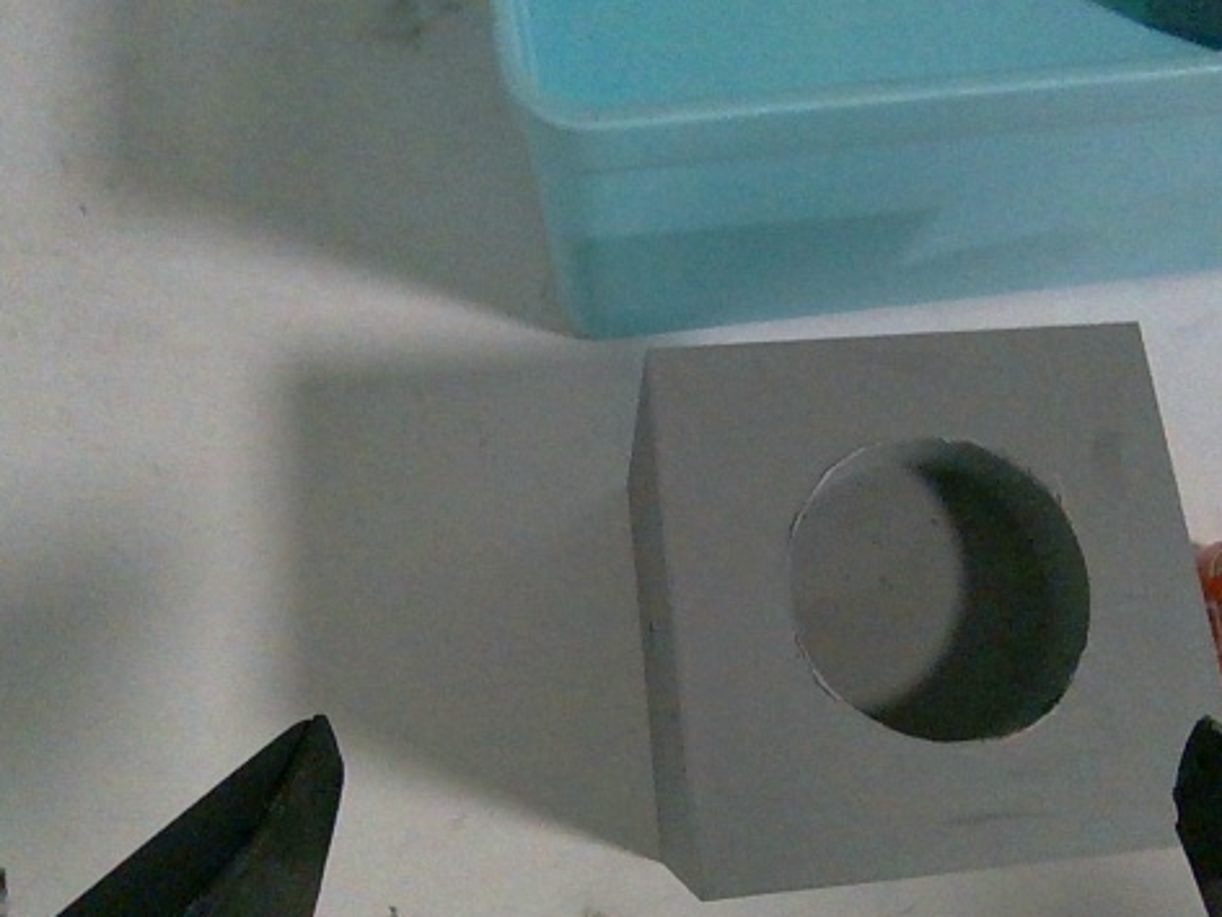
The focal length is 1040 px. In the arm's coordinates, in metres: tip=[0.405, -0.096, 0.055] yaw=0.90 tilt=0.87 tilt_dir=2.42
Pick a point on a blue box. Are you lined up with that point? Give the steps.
Blue box: at (964, 45)
Spot straight below the gripper: (669, 786)
Offset right in the picture ≈ 0.088 m
Offset up in the picture ≈ 0.211 m
Picture right, in the arm's axes = (cos(yaw), sin(yaw)) = (cos(0.90), sin(0.90)) = (0.622, 0.783)
Picture up, in the arm's axes = (-sin(yaw), cos(yaw)) = (-0.783, 0.622)
Move = offset right · picture right + offset up · picture up = 0.088 · (0.622, 0.783) + 0.211 · (-0.783, 0.622) = (-0.110, 0.200) m
New position = tip + move = (0.405, -0.096) + (-0.110, 0.200) = (0.295, 0.104) m
Distance to move = √((-0.110)² + 0.200²) = 0.228 m
Lined up (within 0.02 m)? 0.228 ≥ 0.02, so no
